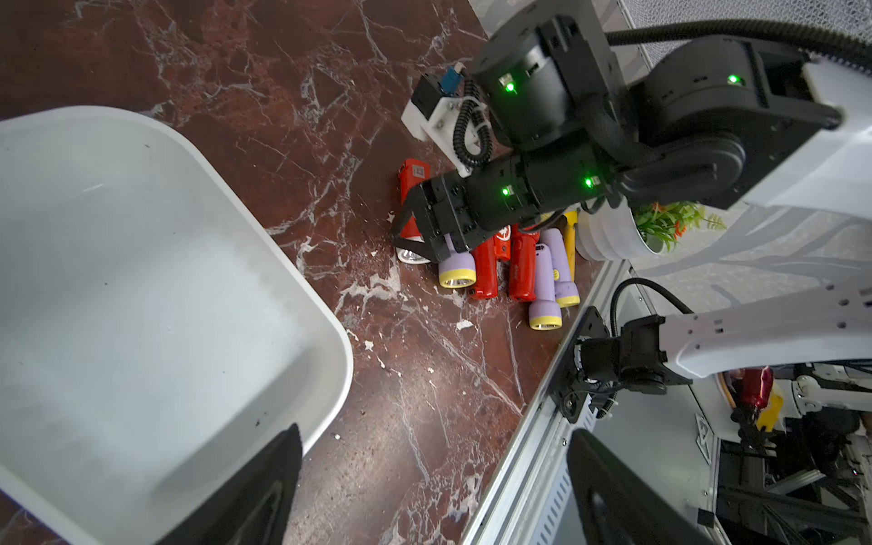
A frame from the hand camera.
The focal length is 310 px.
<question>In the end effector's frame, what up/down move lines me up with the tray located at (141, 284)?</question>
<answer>Shift 2.4 centimeters down.</answer>
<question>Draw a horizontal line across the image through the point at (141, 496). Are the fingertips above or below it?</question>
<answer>The fingertips appear above the point at (141, 496) in the image.</answer>
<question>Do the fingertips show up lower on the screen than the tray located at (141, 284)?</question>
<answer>Yes.</answer>
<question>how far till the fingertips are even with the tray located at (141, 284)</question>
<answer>About 13.8 centimeters, forward only.</answer>
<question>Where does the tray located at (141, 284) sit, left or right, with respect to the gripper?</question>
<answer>Left for the tray located at (141, 284).</answer>
